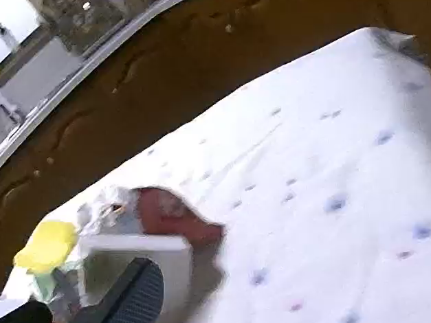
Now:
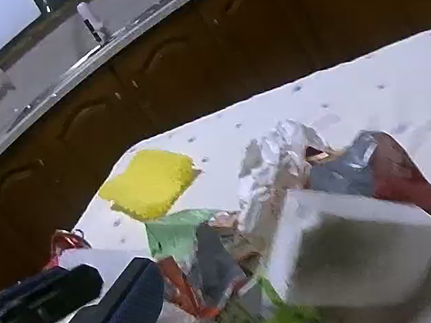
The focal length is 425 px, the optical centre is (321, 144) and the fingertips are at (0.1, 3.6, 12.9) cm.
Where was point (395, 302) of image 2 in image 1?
[173, 307]
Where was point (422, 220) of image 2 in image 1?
[174, 246]
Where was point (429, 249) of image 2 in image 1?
[186, 267]
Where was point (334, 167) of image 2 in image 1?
[127, 216]
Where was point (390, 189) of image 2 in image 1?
[156, 227]
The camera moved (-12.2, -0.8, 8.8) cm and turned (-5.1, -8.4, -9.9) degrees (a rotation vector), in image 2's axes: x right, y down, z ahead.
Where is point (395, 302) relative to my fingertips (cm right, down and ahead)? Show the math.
Match in image 1: (173, 307)
Lens distortion: too large to triangulate
Depth ~ 21.3 cm
Right of the camera ~ 4.0 cm
Down from the camera ~ 8.4 cm
From the fingertips = (right, down, depth) - fingertips = (4.0, 8.4, 21.3) - (0.1, 3.6, 12.9) = (3.9, 4.8, 8.4) cm
Would the fingertips close on that exact spot? no
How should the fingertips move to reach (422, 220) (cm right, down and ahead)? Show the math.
Match in image 1: (174, 246)
Lens distortion: too large to triangulate
Depth ~ 20.8 cm
Right of the camera ~ 5.1 cm
Down from the camera ~ 3.8 cm
From the fingertips = (right, down, depth) - fingertips = (5.1, 3.8, 20.8) - (0.1, 3.6, 12.9) = (5.0, 0.2, 7.9) cm
Would the fingertips close on that exact spot? no
